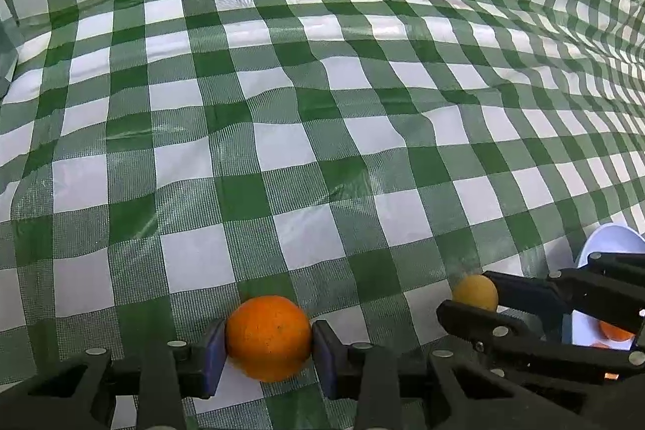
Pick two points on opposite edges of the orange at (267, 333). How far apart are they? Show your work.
True span: about 3.5 cm
Edge pixels: (266, 295), (269, 382)
Span in the image = sqrt((269 - 266)^2 + (382 - 295)^2) = 87 px
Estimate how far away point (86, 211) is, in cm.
18.0
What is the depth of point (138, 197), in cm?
18.8
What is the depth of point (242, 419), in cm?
15.3
